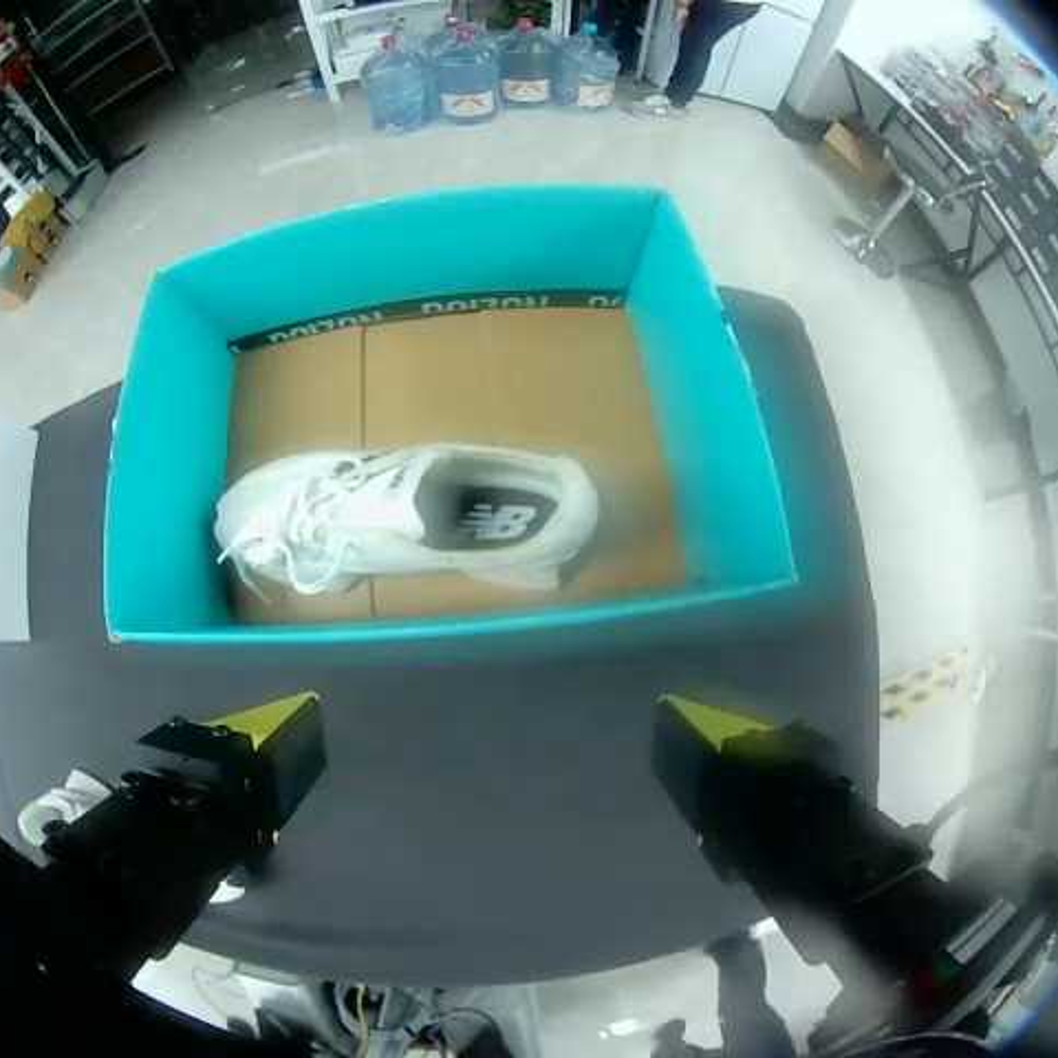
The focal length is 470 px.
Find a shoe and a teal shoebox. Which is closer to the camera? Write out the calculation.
Shoe: at (316, 523), depth ≈ 27.9 cm
Teal shoebox: at (501, 243), depth ≈ 31.3 cm
Depths: 27.9 < 31.3
Answer: shoe
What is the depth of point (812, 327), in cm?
124.3
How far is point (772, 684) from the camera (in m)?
0.348
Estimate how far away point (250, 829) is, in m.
0.068
